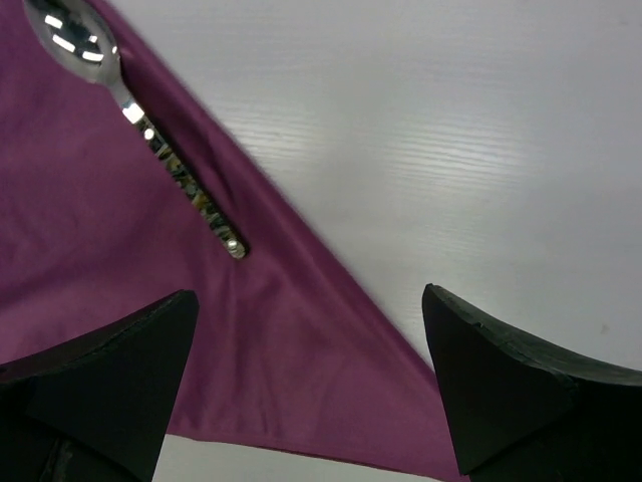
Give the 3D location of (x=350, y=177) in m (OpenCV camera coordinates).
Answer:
(0.018, -0.043, 0.258)

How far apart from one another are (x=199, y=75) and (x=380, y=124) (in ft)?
0.402

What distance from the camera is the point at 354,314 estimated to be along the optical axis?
273mm

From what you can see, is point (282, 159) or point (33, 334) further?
point (33, 334)

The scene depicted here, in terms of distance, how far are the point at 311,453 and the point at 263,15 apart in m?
0.310

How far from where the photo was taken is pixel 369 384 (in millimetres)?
283

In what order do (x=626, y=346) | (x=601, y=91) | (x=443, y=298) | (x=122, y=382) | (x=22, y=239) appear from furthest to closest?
(x=22, y=239), (x=626, y=346), (x=601, y=91), (x=443, y=298), (x=122, y=382)

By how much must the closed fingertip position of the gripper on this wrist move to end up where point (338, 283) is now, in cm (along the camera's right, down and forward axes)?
(1.6, 0.8, 12.1)

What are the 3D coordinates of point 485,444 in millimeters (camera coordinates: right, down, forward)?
(39, 48, 94)

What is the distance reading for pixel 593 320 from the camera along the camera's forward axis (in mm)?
255

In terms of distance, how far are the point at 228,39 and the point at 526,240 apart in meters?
0.229

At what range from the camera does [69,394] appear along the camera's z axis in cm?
7.5

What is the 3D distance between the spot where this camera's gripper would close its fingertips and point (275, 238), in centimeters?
12.6

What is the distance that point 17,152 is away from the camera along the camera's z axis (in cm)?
28.6

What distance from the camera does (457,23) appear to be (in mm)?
232

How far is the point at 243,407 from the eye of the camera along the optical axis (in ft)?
0.988

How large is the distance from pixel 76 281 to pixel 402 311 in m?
0.244

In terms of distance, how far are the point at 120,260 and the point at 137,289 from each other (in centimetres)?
2.5

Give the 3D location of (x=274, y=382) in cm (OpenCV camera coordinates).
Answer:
(-3.6, 10.2, 29.3)

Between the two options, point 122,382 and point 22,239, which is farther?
point 22,239

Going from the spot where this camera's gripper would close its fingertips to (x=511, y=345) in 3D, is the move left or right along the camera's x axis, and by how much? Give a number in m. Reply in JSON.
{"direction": "right", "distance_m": 0.047}

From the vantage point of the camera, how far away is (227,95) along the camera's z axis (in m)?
0.258

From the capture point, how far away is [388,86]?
24.4cm

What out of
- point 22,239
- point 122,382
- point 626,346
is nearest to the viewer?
point 122,382

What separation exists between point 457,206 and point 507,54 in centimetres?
9.3

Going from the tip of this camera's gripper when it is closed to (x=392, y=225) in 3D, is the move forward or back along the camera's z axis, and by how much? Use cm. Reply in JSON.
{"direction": "forward", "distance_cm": 11.1}

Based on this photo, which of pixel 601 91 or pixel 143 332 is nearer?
pixel 143 332
